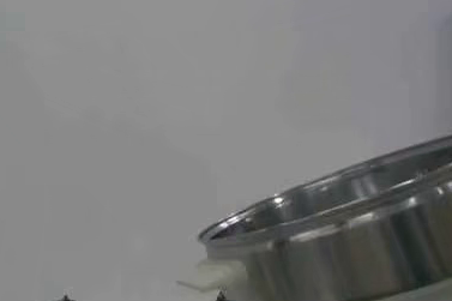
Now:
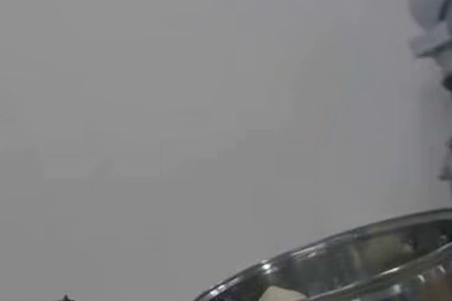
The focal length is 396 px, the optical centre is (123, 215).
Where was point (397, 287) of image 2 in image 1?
[413, 199]
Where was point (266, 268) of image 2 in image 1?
[278, 201]
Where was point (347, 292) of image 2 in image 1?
[359, 205]
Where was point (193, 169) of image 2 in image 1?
[203, 106]
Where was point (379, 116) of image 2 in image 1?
[402, 49]
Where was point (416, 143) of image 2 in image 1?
[440, 78]
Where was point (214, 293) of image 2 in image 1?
[224, 225]
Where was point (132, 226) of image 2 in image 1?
[140, 164]
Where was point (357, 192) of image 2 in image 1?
[374, 130]
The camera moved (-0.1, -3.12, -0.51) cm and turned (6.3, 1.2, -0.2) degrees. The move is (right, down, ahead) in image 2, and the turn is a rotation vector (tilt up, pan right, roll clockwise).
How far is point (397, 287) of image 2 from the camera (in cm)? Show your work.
Same point in image 1: (413, 199)
Lens distortion: small
Without the rotation = (413, 199) rotated by (-6.3, -1.2, 0.2) degrees = (401, 243)
Parallax in y = 243 - 287 = -44 px
Pixels from centre = 243 - 215 = 28 px
Depth = (focal length * move down - pixels from centre * move ahead) / parallax = (396 * (-3.12) - 28 * (-0.51)) / (-44) = (-1235.52 - (-14.28)) / (-44) = -1221.24 / (-44) = 27.8 cm
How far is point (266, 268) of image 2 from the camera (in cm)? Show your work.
Same point in image 1: (278, 201)
Lens distortion: small
Without the rotation = (278, 201) rotated by (-6.3, -1.2, 0.2) degrees = (269, 245)
Parallax in y = 245 - 268 = -23 px
Pixels from centre = 245 - 215 = 30 px
Depth = (focal length * move down - pixels from centre * move ahead) / parallax = (396 * (-3.12) - 30 * (-0.51)) / (-23) = (-1235.52 - (-15.3)) / (-23) = -1220.22 / (-23) = 53.1 cm
